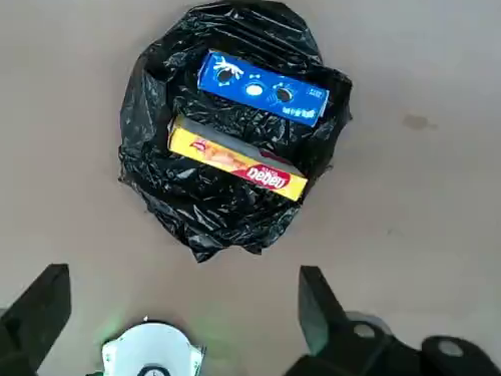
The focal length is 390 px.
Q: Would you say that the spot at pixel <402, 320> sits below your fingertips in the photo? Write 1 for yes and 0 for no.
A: 1.
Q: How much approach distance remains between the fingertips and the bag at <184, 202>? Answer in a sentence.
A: The approach-axis offset between the TCP and the bag at <184, 202> is 43.3 cm.
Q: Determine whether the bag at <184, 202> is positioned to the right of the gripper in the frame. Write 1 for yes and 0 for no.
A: 0
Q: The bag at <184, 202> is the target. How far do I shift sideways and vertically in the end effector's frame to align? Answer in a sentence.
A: To center the bag at <184, 202> on the tool axis, the gripper moves 3.3 cm left and 9.1 cm down.
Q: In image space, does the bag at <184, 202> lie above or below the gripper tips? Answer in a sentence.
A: In the picture, the bag at <184, 202> is above the gripper tips.
